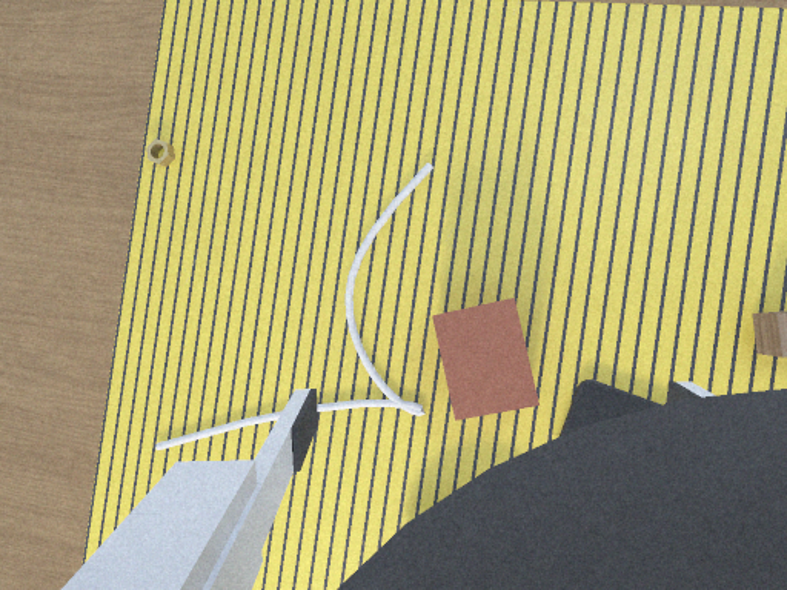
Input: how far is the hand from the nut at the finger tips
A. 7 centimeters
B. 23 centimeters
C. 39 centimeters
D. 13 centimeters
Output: C. 39 centimeters
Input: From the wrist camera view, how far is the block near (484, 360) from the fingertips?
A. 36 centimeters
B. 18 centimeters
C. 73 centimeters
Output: B. 18 centimeters
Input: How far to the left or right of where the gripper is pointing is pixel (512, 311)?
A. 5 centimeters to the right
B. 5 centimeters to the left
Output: A. 5 centimeters to the right
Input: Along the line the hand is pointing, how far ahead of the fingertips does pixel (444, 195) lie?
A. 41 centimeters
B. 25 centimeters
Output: B. 25 centimeters
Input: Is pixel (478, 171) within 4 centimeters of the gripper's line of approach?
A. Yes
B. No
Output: B. No
